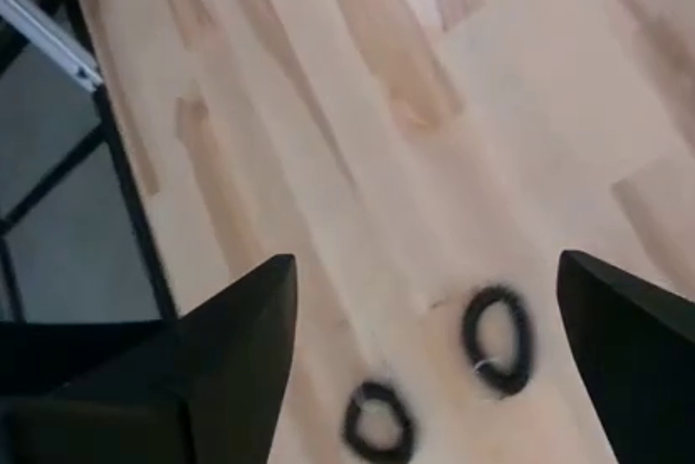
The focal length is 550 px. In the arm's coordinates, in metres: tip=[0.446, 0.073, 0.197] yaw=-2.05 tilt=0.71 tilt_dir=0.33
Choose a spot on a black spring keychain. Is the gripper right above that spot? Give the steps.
Black spring keychain: pixel (507, 382)
Where the gripper would land: (616, 263)
Error right in the image ≈ -0.057 m
Error up in the image ≈ -0.064 m
Image right, in the arm's axes = (cos(yaw), sin(yaw)) = (cos(-2.05), sin(-2.05)) = (-0.461, -0.887)
Image up, in the arm's axes = (-sin(yaw), cos(yaw)) = (0.887, -0.461)
Move = error right × image right + error up × image up = -0.057 × (-0.461, -0.887) + (-0.064) × (0.887, -0.461) = (-0.030, 0.080) m
Target = tip + move = (0.446, 0.073) + (-0.030, 0.080) = (0.416, 0.153) m
Length of the move = √((-0.030)² + 0.080²) = 0.085 m
Lined up (within 0.02 m)? 0.085 ≥ 0.02, so no
